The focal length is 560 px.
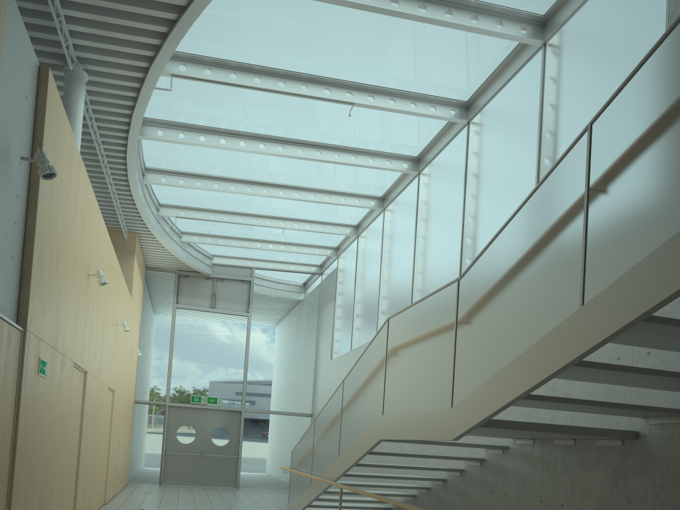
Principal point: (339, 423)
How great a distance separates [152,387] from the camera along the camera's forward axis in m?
14.8

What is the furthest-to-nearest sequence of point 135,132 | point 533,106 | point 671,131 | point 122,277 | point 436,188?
point 122,277 → point 436,188 → point 135,132 → point 533,106 → point 671,131

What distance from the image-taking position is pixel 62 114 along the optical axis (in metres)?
4.89

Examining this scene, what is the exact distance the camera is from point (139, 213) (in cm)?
1082

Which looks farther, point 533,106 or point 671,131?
point 533,106

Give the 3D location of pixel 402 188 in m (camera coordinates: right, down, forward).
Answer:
(1.12, -4.25, 10.18)

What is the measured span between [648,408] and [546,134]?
370 centimetres

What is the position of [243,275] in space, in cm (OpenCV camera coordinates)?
(-265, -408, 1547)

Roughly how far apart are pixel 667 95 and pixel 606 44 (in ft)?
11.8

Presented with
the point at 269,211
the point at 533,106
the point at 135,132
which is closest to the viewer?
the point at 533,106

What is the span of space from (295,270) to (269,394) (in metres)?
3.56

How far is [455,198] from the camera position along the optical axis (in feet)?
26.6

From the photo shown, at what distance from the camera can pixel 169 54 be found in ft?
19.5

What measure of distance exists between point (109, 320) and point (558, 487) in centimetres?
700

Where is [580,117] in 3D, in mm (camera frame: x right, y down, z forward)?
(2362, -3003, 5537)

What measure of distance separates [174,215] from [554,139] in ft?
27.0

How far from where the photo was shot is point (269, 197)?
1057 centimetres

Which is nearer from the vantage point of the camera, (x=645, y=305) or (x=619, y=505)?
(x=645, y=305)

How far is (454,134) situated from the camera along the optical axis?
822cm

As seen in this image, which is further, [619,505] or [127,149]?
[127,149]

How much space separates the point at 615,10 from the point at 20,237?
5552 millimetres

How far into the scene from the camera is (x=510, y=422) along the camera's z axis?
420 cm

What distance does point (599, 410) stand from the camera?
4081 millimetres
